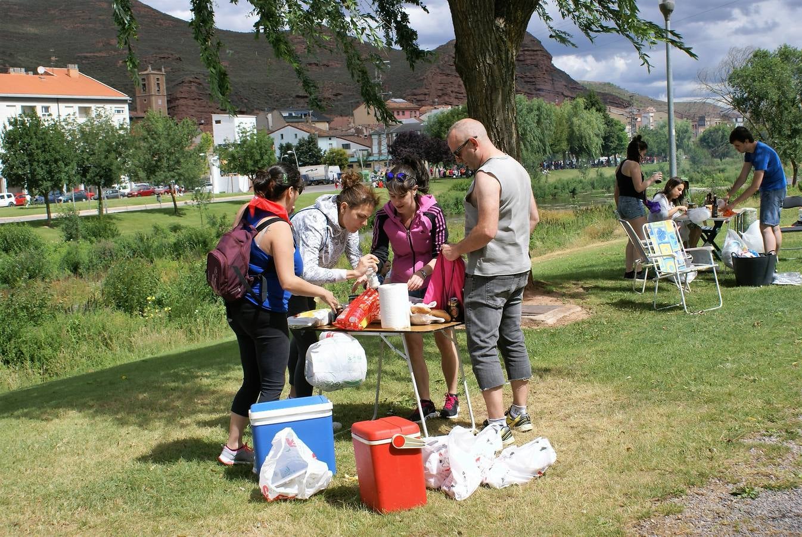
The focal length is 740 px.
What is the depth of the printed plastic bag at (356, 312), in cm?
465.2
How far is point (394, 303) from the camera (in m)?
4.453
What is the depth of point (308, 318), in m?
4.703
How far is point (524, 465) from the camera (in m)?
4.047
